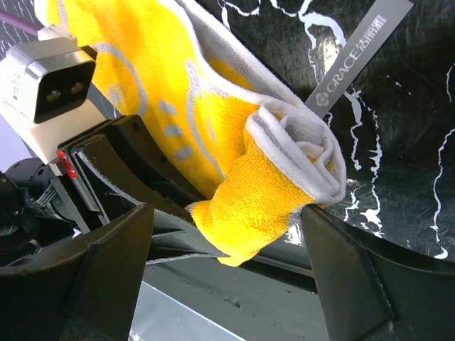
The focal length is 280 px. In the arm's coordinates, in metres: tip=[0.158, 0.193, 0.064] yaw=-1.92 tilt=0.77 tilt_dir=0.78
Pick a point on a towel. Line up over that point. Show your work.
Towel: at (263, 159)
Going straight down, the gripper lands at: (235, 203)
Gap right in the image ~ 0.012 m
Gap up in the image ~ 0.030 m
Image right, in the arm's axes = (cos(yaw), sin(yaw)) = (cos(-1.92), sin(-1.92)) = (-0.342, -0.940)
Image up, in the arm's axes = (-sin(yaw), cos(yaw)) = (0.940, -0.342)
Move = gap right * image right + gap up * image up = 0.012 * (-0.342, -0.940) + 0.030 * (0.940, -0.342) = (0.024, -0.022) m
Goal = tip + move = (0.158, 0.193) + (0.024, -0.022) = (0.182, 0.171) m
Distance to move = sqrt(0.024**2 + (-0.022)**2) = 0.033 m
Lined up already (within 0.02 m)? 0.033 >= 0.02, so no
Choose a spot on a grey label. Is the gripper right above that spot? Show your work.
Grey label: at (384, 15)
Going straight down, the gripper lands at: (235, 203)
Gap right in the image ~ 0.041 m
Gap up in the image ~ 0.090 m
Image right, in the arm's axes = (cos(yaw), sin(yaw)) = (cos(-1.92), sin(-1.92)) = (-0.342, -0.940)
Image up, in the arm's axes = (-sin(yaw), cos(yaw)) = (0.940, -0.342)
Move = gap right * image right + gap up * image up = 0.041 * (-0.342, -0.940) + 0.090 * (0.940, -0.342) = (0.071, -0.069) m
Goal = tip + move = (0.158, 0.193) + (0.071, -0.069) = (0.229, 0.124) m
Distance to move = sqrt(0.071**2 + (-0.069)**2) = 0.099 m
Lined up (within 0.02 m)? 0.099 >= 0.02, so no
